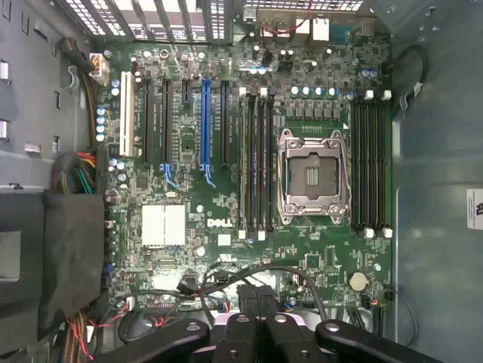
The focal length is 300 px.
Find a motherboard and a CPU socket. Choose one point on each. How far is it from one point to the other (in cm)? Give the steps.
Motherboard: at (249, 147), depth ≈ 32.2 cm
CPU socket: at (314, 188), depth ≈ 32.3 cm
Difference in the image plane ≈ 8.3 cm
Depth difference = 32.3 − 32.2 = 0.1 cm
Straight-line distance = √(difference in the image plane² + depth difference²) = √(8.3² + 0.1²) = 8.3 cm
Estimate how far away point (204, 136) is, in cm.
31.6
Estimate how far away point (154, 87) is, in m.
0.320
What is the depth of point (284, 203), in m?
0.321
